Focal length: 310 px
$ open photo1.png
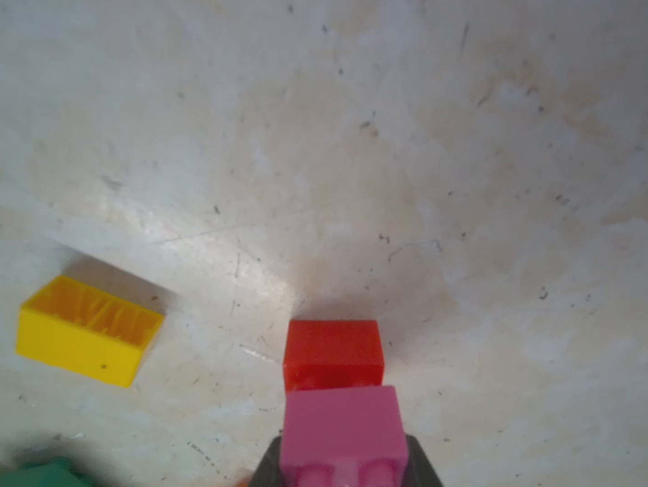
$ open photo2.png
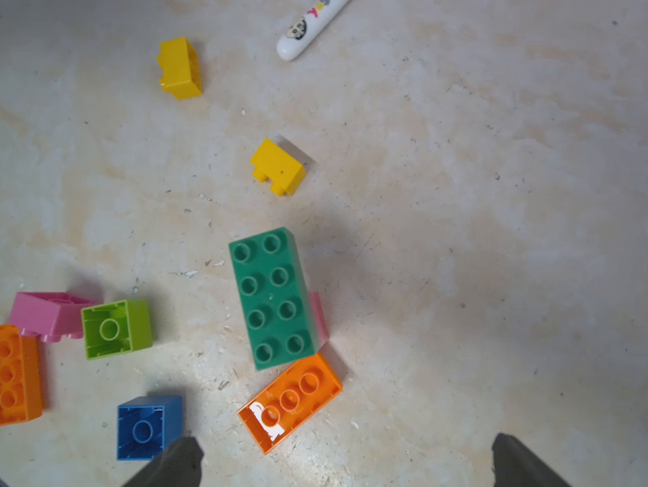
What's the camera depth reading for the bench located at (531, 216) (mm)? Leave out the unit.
197
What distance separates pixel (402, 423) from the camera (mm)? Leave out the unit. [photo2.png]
190
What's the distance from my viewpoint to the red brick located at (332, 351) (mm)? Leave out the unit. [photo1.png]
97
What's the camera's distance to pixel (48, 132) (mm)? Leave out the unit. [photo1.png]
85
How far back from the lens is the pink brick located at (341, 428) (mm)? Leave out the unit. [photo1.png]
76
